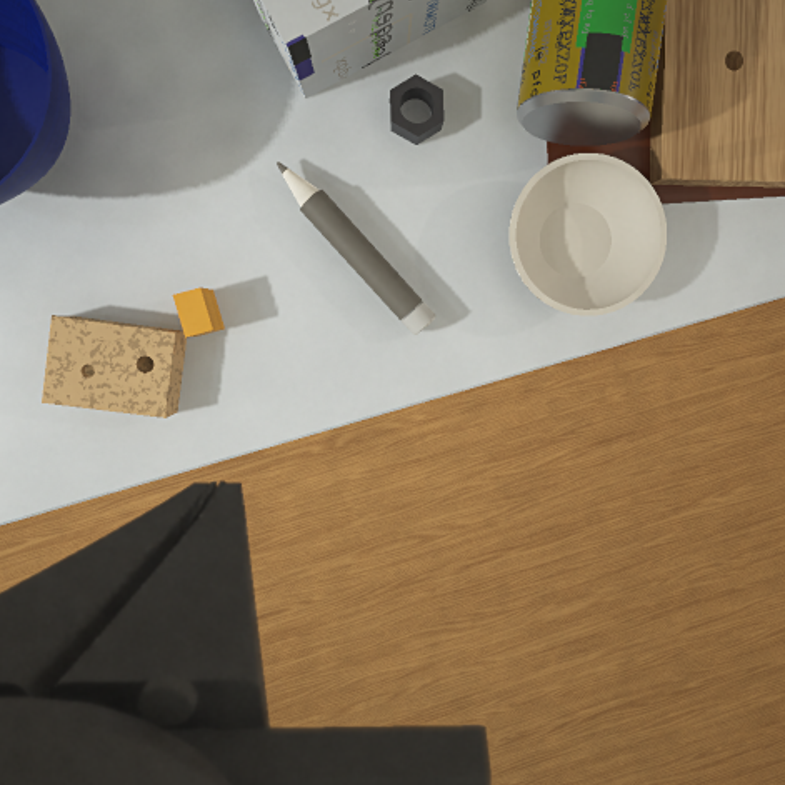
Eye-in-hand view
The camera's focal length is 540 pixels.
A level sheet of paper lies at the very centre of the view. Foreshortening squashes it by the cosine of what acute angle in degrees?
8

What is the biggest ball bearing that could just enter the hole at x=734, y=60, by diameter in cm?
1.2

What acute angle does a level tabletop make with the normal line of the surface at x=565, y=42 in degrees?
52

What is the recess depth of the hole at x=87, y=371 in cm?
0.4

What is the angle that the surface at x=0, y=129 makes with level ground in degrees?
0

